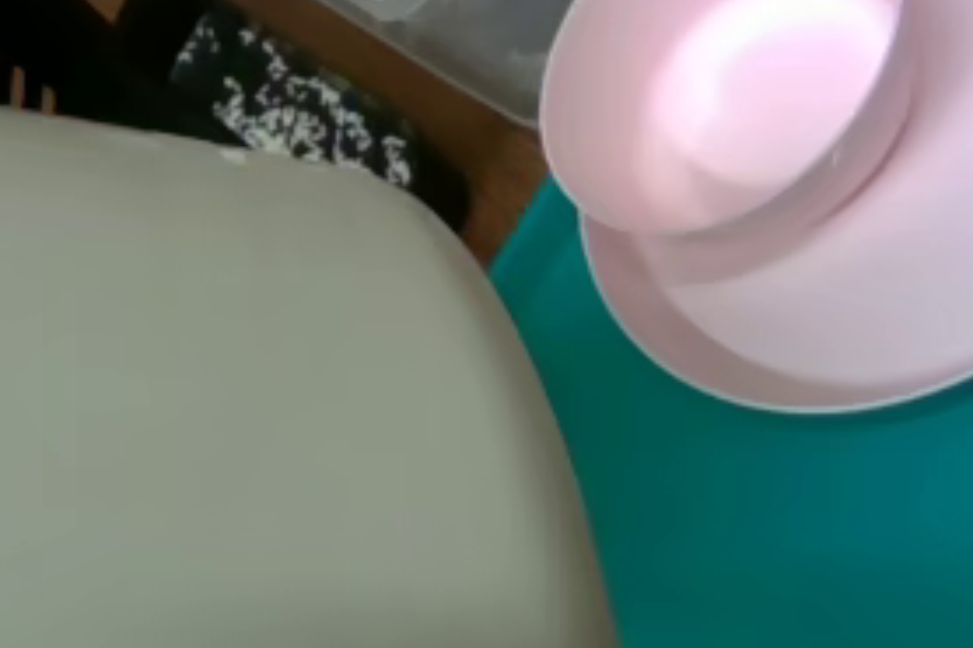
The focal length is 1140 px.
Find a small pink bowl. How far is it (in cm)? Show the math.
Location: (726, 75)
Edges: (554, 50), (908, 50)
Span in the image = 908 - 554 = 354 px
True span ≈ 11.6 cm
Distance from the camera = focal length · true span / span in the image = 1140 · 11.6 / 354 = 37.4 cm
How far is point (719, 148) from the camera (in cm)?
38.8
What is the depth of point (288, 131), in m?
0.559
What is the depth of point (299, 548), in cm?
7.0
